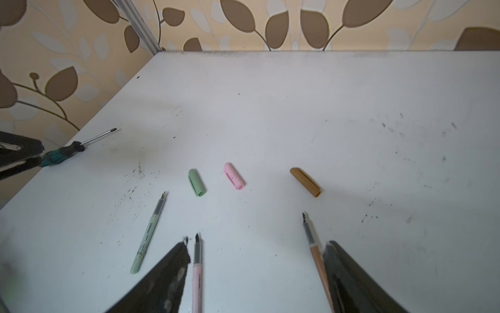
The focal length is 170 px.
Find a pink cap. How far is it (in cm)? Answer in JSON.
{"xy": [238, 184], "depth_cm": 30.3}
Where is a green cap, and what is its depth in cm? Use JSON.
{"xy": [195, 180], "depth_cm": 32.9}
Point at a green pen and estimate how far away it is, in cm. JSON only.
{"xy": [141, 252], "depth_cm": 28.5}
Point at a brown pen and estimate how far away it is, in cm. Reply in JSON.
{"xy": [313, 246], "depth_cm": 23.4}
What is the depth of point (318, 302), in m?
0.210
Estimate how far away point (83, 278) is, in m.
0.290
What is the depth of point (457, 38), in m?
0.371
